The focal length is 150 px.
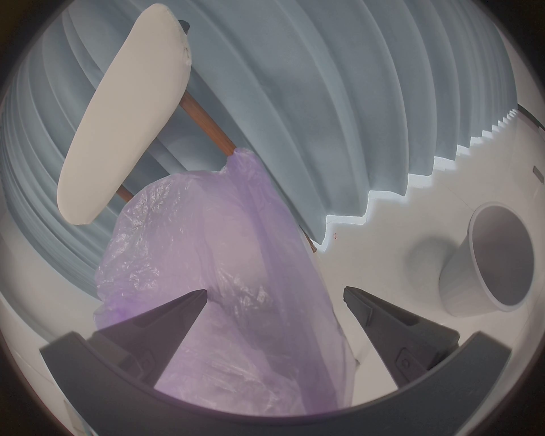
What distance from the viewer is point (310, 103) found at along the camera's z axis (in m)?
0.289

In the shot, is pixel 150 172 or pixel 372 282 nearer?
pixel 150 172

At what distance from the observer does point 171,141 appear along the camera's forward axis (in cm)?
28.0

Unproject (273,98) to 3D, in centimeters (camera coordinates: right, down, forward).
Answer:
(0.3, -30.8, 31.4)

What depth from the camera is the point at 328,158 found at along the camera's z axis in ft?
1.302

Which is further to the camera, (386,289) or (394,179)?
(394,179)

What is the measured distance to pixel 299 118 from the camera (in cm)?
33.4

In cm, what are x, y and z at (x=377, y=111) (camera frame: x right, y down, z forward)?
(30.3, -30.9, 30.8)

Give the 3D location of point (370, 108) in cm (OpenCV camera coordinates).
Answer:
(28.2, -32.0, 31.5)

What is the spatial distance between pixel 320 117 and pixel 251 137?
0.184 m

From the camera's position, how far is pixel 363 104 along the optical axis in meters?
0.317

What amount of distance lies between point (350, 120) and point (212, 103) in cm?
34.2

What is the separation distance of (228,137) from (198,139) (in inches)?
3.94

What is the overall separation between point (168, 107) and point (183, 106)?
31 millimetres

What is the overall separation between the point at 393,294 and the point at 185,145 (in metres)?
0.692

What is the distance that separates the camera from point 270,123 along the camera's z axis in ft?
1.059

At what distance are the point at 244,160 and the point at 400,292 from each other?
20.64 inches

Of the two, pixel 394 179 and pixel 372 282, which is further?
pixel 394 179

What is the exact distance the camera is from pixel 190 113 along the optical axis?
8.15 inches

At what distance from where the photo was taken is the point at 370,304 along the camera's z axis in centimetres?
6.4

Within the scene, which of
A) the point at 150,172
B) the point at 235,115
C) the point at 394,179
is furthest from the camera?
the point at 394,179

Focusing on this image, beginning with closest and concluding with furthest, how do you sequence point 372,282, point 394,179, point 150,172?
point 150,172 → point 372,282 → point 394,179

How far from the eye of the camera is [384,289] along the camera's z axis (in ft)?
1.163
